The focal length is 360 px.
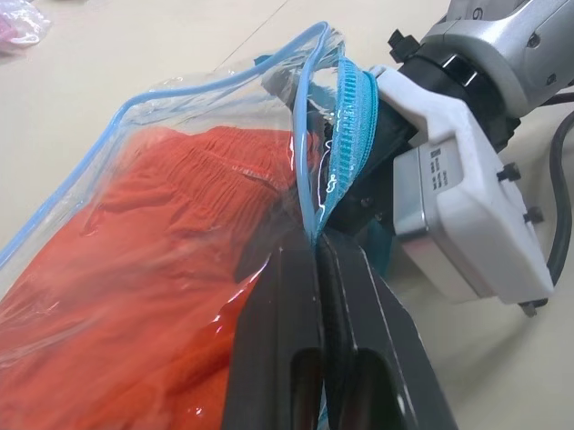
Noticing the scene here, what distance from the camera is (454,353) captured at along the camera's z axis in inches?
6.27

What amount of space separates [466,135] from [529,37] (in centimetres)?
6.5

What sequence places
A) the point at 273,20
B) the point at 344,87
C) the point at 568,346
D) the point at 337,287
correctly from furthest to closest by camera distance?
the point at 273,20
the point at 568,346
the point at 344,87
the point at 337,287

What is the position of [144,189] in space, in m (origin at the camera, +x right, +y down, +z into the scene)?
(-0.073, -0.013, 0.183)

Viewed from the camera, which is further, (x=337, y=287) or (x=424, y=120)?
(x=424, y=120)

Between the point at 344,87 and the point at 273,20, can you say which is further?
the point at 273,20

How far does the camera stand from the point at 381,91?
0.137 m

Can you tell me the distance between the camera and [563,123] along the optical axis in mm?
224

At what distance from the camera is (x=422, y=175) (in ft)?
0.357

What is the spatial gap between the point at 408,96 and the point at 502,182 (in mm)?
46

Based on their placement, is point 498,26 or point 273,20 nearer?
point 498,26

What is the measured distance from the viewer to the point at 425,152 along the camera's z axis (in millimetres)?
116

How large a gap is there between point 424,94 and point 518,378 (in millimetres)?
124

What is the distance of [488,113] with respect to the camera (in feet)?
0.483

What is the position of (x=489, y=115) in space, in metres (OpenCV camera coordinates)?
(0.084, -0.041, 0.148)

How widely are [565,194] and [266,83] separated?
175 millimetres

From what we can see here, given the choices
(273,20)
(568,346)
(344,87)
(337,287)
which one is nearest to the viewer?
(337,287)

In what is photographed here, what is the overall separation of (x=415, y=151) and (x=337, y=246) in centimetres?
6.0

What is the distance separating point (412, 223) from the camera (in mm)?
99

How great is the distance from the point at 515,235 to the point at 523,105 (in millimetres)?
84

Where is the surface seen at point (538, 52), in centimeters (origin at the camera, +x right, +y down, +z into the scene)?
(9.6, -6.3, 13.6)

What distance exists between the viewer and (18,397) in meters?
0.173

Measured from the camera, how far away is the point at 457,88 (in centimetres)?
14.4
